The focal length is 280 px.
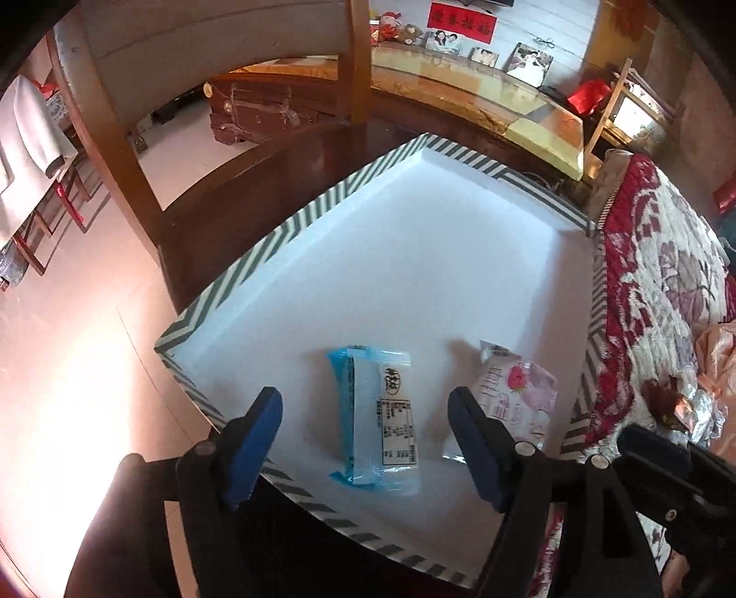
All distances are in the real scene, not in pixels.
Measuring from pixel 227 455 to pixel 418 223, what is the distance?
215 mm

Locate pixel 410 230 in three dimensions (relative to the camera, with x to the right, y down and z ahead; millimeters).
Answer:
(38, -71, 222)

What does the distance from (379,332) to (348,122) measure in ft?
1.107

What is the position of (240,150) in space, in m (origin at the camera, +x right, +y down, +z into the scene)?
(-0.566, -0.763, 1.040)

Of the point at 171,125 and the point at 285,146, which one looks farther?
the point at 171,125

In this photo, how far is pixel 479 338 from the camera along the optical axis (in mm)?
178

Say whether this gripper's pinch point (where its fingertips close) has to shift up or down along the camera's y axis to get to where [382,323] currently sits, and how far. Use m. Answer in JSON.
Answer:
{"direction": "up", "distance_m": 0.031}

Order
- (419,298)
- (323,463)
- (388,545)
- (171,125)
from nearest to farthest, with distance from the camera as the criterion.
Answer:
(388,545) → (323,463) → (419,298) → (171,125)

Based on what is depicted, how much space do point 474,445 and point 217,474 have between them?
0.081m

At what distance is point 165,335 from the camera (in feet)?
0.413

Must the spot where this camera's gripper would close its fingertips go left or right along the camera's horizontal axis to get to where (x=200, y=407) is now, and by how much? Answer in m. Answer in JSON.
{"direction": "left", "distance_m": 0.074}

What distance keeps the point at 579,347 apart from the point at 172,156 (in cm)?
171.0

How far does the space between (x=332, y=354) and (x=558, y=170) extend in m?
0.534

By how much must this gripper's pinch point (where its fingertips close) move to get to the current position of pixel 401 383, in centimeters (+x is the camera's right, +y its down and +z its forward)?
(1.9, -0.1, 0.9)

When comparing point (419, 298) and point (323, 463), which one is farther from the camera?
point (419, 298)

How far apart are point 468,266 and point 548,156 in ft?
1.269

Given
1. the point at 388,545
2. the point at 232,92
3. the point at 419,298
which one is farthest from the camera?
the point at 232,92

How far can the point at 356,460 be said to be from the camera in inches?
4.42

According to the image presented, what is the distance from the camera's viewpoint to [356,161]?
286 millimetres

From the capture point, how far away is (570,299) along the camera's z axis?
199 millimetres

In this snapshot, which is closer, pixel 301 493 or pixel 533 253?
pixel 301 493

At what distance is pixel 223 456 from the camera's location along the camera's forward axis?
6.8 cm

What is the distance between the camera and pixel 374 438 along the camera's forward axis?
119 millimetres

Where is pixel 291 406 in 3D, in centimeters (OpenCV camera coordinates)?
(-4.0, 5.0, 14.9)

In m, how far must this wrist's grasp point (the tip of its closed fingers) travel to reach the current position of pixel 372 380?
0.009

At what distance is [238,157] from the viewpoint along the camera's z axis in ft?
0.914

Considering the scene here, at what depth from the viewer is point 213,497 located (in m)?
0.051
